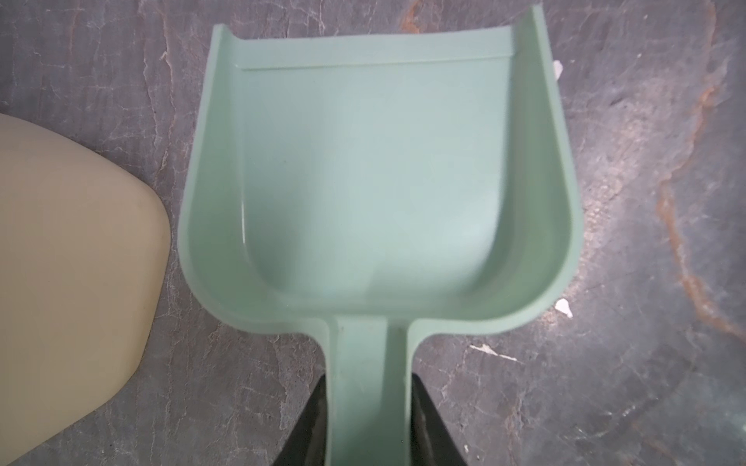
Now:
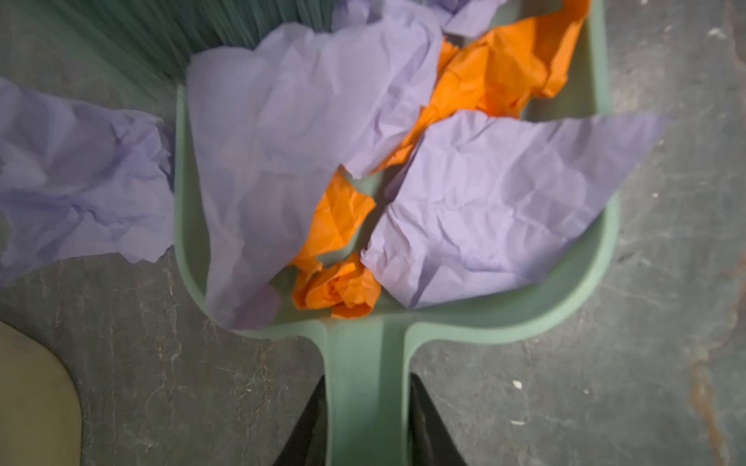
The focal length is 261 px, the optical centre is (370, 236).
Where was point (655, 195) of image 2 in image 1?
[639, 55]
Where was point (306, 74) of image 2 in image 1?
out of view
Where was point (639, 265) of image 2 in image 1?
[625, 107]
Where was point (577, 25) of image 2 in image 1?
out of view
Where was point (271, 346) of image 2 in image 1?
hidden
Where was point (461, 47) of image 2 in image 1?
out of view
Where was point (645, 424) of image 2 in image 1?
[623, 232]
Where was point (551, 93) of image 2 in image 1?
out of view
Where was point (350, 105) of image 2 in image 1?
out of view
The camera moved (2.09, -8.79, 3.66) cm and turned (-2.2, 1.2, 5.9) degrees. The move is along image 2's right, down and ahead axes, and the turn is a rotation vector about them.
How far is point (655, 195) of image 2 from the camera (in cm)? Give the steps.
Same point in image 1: (639, 55)
Lens distortion: small, but non-square pixels can throw off triangulation
Estimated depth: about 9.1 cm
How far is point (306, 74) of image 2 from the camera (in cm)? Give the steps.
Same point in image 1: out of view, so can't triangulate
Estimated depth: about 7.3 cm
